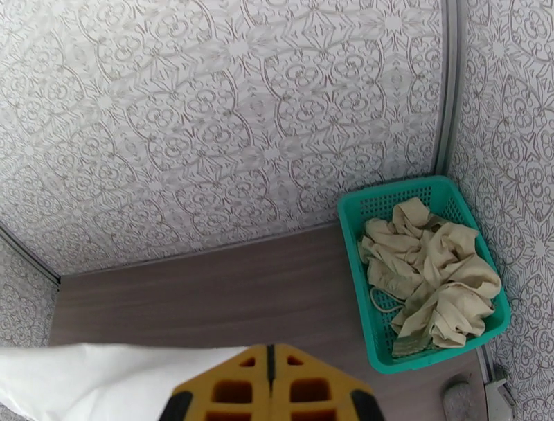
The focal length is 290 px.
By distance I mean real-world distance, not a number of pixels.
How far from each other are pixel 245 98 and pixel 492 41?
1.345ft

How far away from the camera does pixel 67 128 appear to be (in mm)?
418

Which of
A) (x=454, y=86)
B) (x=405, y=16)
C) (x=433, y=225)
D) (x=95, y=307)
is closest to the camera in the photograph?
(x=405, y=16)

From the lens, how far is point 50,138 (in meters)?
0.42

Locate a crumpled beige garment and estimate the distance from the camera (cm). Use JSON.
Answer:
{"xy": [426, 273], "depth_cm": 44.6}

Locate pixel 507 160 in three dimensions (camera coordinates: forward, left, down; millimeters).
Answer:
(342, -366, -83)

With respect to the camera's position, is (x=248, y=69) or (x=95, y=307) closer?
(x=248, y=69)

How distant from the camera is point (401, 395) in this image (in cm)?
39.3

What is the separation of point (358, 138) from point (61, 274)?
3.226 feet

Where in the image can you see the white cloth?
(104, 381)

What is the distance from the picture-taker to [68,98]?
1.236 ft

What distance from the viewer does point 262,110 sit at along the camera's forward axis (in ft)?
1.51

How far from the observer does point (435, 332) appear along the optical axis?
38.1 cm

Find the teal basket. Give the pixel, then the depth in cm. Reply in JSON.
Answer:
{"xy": [357, 276], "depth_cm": 45.7}

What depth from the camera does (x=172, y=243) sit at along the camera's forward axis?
2.270 feet

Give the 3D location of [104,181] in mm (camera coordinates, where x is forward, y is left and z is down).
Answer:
(525, 357, -65)

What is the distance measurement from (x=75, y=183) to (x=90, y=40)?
1.058ft

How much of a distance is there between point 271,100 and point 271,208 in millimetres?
252

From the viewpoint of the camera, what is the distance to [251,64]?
39.9 centimetres

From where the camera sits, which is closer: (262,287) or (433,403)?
(433,403)
